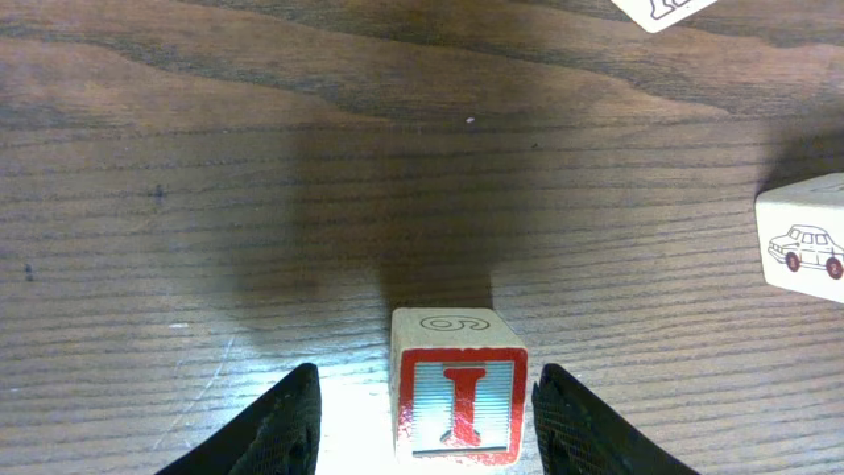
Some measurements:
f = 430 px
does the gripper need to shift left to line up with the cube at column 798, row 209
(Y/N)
N
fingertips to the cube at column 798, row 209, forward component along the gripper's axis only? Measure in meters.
~0.039 m
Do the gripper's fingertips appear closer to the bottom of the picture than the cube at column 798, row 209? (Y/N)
Y
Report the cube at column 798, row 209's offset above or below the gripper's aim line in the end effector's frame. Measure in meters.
0.028 m up
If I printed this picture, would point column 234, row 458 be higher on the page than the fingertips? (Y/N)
N
